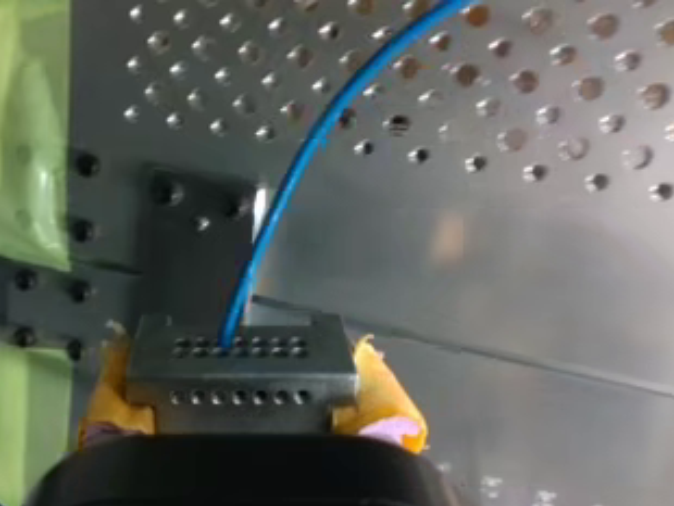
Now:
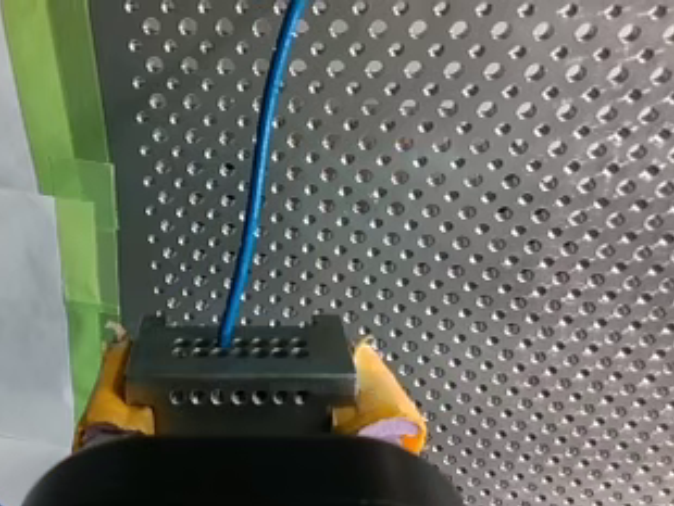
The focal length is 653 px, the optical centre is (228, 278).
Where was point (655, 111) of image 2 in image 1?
out of view
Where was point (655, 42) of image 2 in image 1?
out of view
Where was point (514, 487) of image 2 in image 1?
out of view
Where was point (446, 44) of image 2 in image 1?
out of view
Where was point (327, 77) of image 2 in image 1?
out of view
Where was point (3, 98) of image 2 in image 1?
out of view
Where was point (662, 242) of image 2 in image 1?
out of view
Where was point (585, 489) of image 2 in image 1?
out of view
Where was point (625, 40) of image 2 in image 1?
out of view
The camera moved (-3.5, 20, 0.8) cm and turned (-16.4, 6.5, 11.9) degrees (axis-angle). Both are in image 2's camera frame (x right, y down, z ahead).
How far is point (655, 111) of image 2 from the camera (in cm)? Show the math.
Same point in image 1: out of view, so can't triangulate
Depth by eye ~ 33.6 cm
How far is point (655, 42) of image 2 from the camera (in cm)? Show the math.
Same point in image 1: out of view, so can't triangulate
Depth by eye ~ 32.0 cm
